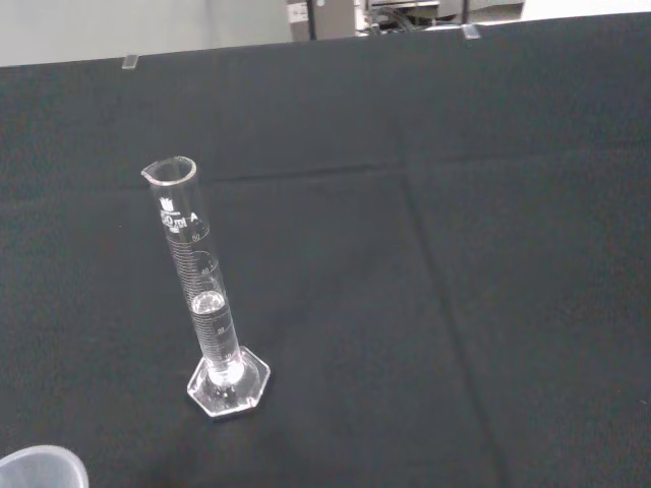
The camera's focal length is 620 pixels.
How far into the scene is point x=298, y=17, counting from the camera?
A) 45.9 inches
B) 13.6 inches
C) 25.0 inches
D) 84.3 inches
D)
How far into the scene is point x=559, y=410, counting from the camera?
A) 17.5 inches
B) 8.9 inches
A)
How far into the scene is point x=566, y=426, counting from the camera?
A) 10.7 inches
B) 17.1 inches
B)
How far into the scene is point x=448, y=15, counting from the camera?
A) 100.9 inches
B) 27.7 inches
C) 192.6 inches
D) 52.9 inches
A)
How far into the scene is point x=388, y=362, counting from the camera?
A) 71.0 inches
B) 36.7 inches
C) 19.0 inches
C)
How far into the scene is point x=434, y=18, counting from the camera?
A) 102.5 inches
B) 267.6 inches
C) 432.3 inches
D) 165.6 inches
A)
